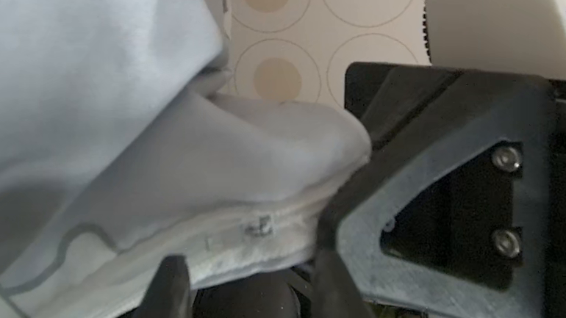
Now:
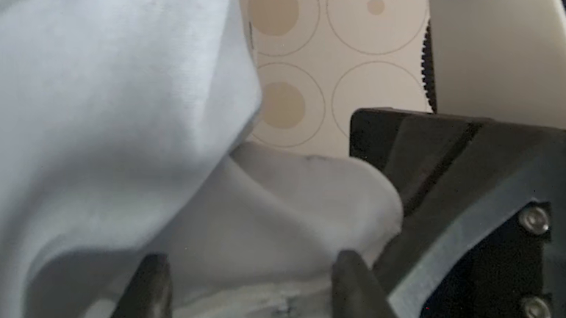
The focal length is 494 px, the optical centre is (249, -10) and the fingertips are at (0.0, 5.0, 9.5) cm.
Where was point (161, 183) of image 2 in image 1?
[113, 108]
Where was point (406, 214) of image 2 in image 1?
[375, 148]
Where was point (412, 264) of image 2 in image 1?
[374, 189]
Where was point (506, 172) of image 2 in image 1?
[476, 112]
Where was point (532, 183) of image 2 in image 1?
[503, 124]
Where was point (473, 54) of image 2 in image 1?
[460, 8]
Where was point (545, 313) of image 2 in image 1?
[514, 245]
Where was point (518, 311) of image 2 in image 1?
[490, 243]
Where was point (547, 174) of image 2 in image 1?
[520, 116]
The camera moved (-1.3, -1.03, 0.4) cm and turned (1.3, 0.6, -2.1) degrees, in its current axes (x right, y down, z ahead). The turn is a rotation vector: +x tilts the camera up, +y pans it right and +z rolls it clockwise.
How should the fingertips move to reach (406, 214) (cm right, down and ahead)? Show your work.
In image 1: (375, 148)
Lens distortion: small
With the camera's turn undone = (375, 148) rotated by (-1.3, -0.6, 2.1) degrees = (364, 164)
Shift in y = 164 - 214 = -50 px
Pixels from centre = 164 - (-10) = 174 px
Depth = (focal length * move down - pixels from centre * move ahead) / shift = (494 * (-1.03) - 174 * 0.4) / (-50) = (-508.82 - 69.6) / (-50) = -578.42 / (-50) = 11.6 cm
Right of the camera ~ 3.7 cm
Down from the camera ~ 4.9 cm
From the fingertips = (right, down, depth) - fingertips = (3.7, 4.9, 11.6) - (0.0, 5.0, 9.5) = (3.7, -0.1, 2.1) cm
Between the fingers? no
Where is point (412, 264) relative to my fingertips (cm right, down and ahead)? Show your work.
In image 1: (374, 189)
Lens distortion: small
With the camera's turn undone = (374, 189) rotated by (-1.3, -0.6, 2.1) degrees = (362, 206)
Shift in y = 206 - 264 = -58 px
Pixels from centre = 206 - (-10) = 216 px
Depth = (focal length * move down - pixels from centre * move ahead) / shift = (494 * (-1.03) - 216 * 0.4) / (-58) = (-508.82 - 86.4) / (-58) = -595.22 / (-58) = 10.3 cm
Right of the camera ~ 3.4 cm
Down from the camera ~ 5.4 cm
From the fingertips = (right, down, depth) - fingertips = (3.4, 5.4, 10.3) - (0.0, 5.0, 9.5) = (3.4, 0.4, 0.8) cm
Between the fingers? maybe
